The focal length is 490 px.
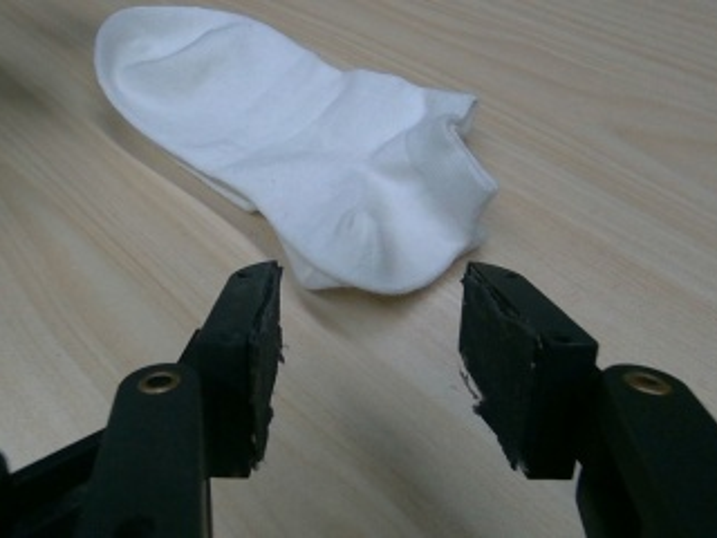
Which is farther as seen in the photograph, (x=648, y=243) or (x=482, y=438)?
(x=648, y=243)

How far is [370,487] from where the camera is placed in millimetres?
130

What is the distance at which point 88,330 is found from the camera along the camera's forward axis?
153mm

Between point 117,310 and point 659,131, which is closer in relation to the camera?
point 117,310

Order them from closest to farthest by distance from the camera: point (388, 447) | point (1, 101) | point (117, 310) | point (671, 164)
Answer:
point (388, 447) → point (117, 310) → point (671, 164) → point (1, 101)

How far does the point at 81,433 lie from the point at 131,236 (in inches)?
2.75

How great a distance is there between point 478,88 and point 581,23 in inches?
2.76

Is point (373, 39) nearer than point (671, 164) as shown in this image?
No

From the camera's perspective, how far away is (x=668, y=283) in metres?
0.16

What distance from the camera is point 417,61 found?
0.22 meters

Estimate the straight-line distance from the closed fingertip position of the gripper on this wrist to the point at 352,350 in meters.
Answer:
0.04

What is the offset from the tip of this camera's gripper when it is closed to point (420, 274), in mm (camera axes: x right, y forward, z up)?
(18, 49, 5)

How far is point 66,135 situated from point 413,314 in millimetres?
167

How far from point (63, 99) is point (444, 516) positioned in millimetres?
228

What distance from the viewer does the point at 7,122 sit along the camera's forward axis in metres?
0.21

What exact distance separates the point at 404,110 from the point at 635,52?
0.389 ft

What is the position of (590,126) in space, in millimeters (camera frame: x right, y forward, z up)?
(92, 199, 57)

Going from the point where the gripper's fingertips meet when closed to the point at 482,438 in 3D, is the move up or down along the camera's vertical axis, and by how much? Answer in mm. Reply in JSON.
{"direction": "down", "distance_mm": 40}

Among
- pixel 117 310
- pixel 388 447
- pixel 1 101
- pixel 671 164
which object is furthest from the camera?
pixel 1 101

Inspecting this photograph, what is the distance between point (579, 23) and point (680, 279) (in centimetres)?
14.0

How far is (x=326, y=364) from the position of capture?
0.483 ft

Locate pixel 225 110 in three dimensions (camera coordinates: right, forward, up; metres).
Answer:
(-0.058, 0.206, 0.068)

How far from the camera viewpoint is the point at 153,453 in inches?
2.18

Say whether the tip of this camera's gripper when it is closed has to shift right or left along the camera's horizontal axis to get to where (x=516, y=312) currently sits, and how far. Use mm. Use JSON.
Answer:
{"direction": "right", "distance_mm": 23}

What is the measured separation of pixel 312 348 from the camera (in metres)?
0.15

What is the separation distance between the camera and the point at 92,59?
0.23 metres

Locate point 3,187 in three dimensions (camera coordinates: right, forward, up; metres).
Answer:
(-0.143, 0.187, 0.033)
